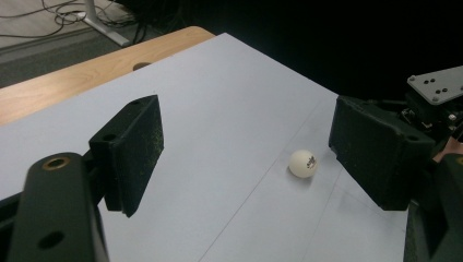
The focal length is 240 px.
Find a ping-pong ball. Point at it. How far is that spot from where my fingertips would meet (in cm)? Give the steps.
Where the fingertips would meet: pixel (241, 120), depth: about 10.8 cm
Ping-pong ball: pixel (303, 161), depth: about 32.9 cm
Forward = object depth - fingertip depth = 32.9 - 10.8 = 22.1 cm
Right of the fingertips: about 9.5 cm
Down from the fingertips: about 4.6 cm
Distance = sqrt(forward^2 + right^2 + down^2) = sqrt(22.1^2 + 9.5^2 + 4.6^2) = 24.5 cm
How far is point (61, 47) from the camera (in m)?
1.55
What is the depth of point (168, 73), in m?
0.46
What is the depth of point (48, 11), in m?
1.81
